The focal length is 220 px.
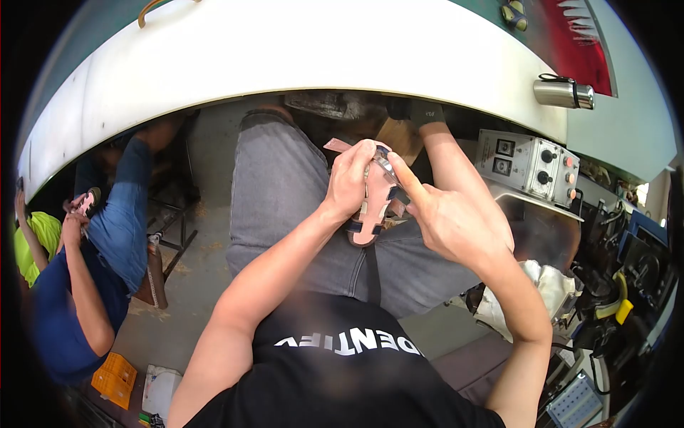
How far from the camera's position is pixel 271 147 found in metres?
0.35

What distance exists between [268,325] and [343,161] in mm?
269

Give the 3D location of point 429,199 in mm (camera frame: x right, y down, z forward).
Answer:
(91, -24, 242)

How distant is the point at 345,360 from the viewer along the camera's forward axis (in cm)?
21.3

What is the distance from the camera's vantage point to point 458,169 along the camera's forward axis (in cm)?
42.3

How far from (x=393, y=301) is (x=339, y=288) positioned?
0.13 m

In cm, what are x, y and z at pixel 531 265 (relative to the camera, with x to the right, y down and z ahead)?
(38.9, 9.7, 34.3)

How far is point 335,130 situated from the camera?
3.095 feet

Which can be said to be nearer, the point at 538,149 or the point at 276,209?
the point at 276,209

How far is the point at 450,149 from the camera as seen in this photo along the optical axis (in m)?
0.44

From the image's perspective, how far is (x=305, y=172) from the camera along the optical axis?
0.38 m

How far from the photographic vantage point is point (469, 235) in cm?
21.9

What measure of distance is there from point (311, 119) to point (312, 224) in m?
0.81

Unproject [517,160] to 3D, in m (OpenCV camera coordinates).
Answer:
(0.554, -0.199, 0.549)

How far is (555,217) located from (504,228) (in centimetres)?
33.0

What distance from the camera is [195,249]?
3.534ft

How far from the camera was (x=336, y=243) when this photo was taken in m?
0.40

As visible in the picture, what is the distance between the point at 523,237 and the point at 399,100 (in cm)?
57.7

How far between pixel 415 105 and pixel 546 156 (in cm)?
44.8
